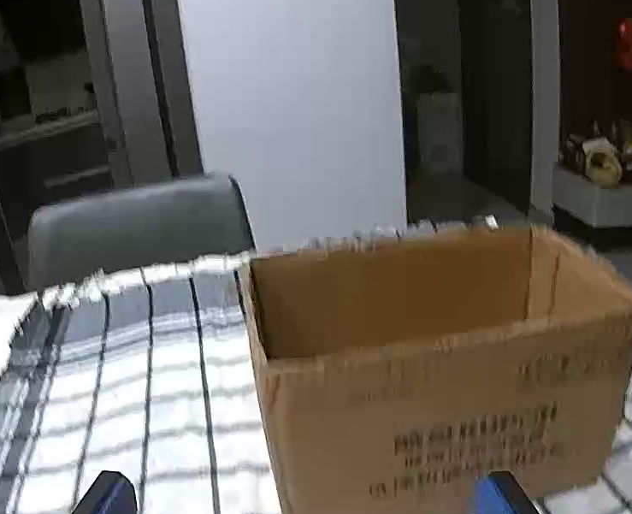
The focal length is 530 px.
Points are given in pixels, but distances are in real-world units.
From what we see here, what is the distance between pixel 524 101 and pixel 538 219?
0.675 m

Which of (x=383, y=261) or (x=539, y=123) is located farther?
(x=539, y=123)

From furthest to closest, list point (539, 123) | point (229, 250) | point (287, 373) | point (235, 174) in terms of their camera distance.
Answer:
point (539, 123), point (235, 174), point (229, 250), point (287, 373)

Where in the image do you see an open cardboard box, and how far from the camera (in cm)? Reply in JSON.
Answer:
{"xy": [440, 409], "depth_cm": 26.2}

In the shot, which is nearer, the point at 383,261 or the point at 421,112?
the point at 383,261

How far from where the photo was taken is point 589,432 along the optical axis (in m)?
0.293

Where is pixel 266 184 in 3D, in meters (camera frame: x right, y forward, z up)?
(-0.143, 1.522, 0.214)

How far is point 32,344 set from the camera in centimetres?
59.2

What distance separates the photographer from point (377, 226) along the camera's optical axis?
163.3 cm

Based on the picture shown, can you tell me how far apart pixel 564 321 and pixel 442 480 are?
11.8cm

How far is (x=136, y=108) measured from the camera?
151.3cm

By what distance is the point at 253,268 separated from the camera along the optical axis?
37.1cm

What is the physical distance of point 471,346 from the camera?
9.83 inches

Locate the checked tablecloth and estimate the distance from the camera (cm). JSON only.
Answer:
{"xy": [174, 409], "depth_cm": 45.6}

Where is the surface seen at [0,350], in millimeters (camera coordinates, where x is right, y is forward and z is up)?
(-410, 587, -107)

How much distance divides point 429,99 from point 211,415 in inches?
134.32

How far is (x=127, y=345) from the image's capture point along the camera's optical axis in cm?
56.8

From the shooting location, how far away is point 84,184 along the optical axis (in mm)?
3212

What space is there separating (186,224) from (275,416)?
0.595 m
